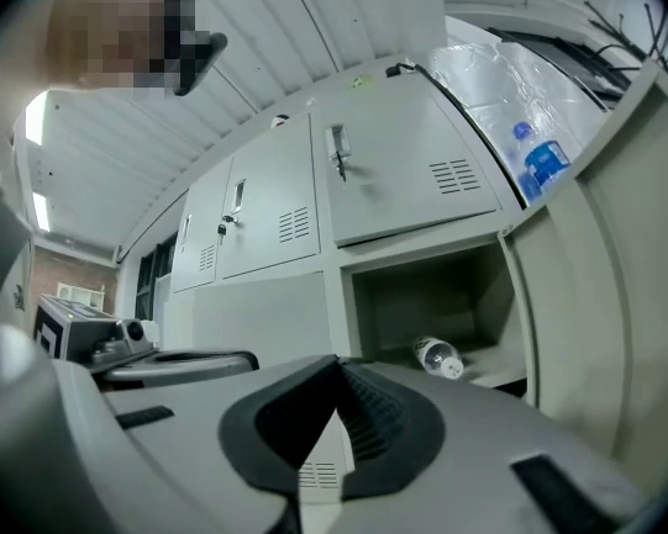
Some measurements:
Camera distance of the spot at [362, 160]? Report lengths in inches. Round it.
Roughly 12 inches
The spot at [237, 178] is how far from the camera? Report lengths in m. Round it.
Roughly 0.47 metres
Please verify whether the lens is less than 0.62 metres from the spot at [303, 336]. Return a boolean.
True
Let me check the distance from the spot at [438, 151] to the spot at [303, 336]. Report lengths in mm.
Roughly 372 millimetres
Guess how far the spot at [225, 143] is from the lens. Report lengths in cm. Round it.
Roughly 133 centimetres
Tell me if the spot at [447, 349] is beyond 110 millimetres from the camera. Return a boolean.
True
